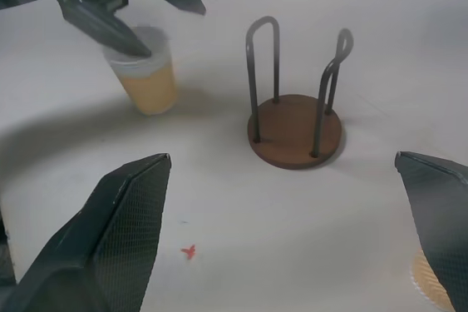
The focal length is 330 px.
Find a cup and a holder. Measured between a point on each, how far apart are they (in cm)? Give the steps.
Cup: pixel (146, 79), depth ≈ 34.8 cm
Holder: pixel (298, 136), depth ≈ 34.7 cm
Offset across the image ≈ 17.2 cm
Depth offset = 34.8 - 34.7 = 0.1 cm
Total distance = √(offset across the image² + depth offset²) = √(17.2² + 0.1²) = 17.2 cm
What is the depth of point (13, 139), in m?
0.382
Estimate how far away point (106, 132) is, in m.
0.378
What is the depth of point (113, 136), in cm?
37.4
